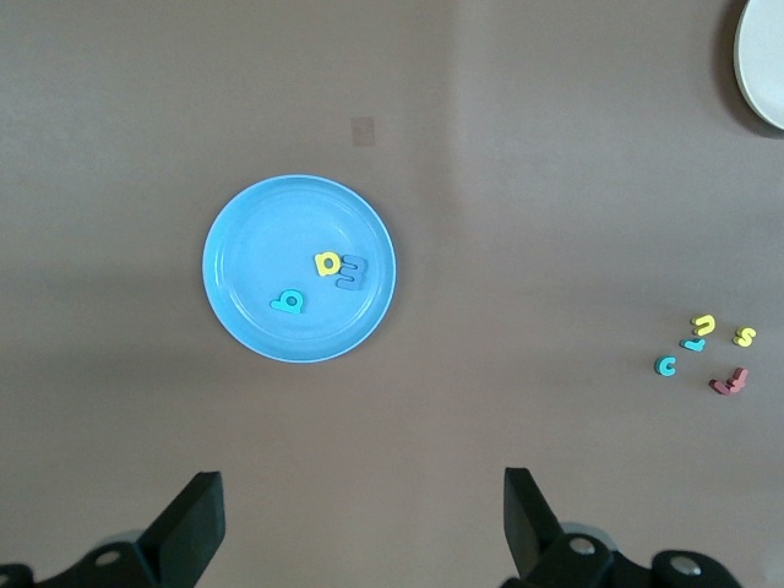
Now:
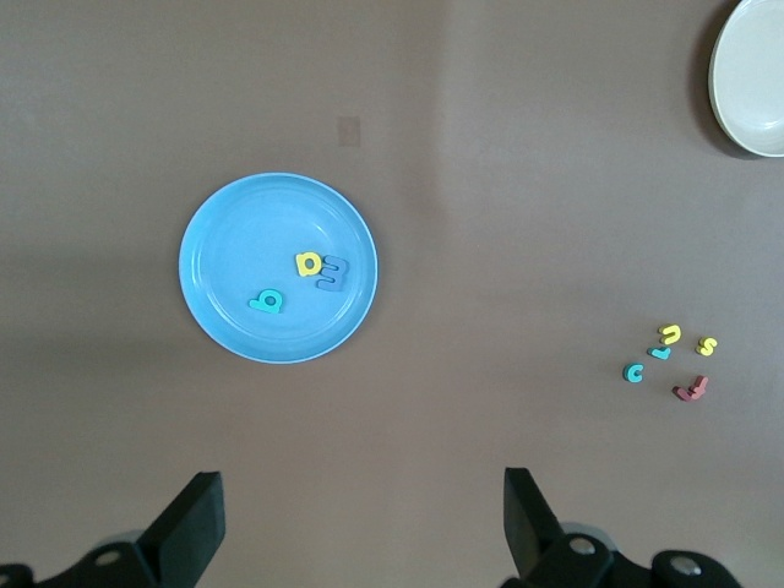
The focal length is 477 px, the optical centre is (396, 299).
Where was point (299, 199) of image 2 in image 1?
[316, 200]
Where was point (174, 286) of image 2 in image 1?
[199, 289]
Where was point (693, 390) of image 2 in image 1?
[732, 383]
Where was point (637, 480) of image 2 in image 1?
[675, 479]
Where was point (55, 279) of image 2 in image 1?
[89, 287]
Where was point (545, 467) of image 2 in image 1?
[575, 466]
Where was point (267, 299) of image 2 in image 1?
[289, 299]
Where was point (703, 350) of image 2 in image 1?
[741, 341]
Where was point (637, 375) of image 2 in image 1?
[670, 368]
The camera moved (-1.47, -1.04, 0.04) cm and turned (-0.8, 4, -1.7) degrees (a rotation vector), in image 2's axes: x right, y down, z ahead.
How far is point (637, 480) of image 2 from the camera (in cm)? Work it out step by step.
In image 1: (675, 479)
Lens distortion: small
Without the rotation = (675, 479) rotated by (0.8, -4, 1.7) degrees = (626, 472)
Parallax in x = 626 - 637 = -11 px
Pixels from centre = 626 - 396 = 230 px
Depth = (focal length * move right - pixels from centre * move ahead) / parallax = (477 * (-1.47) - 230 * 0.04) / (-11) = (-701.19 - 9.2) / (-11) = -710.39 / (-11) = 64.6 cm
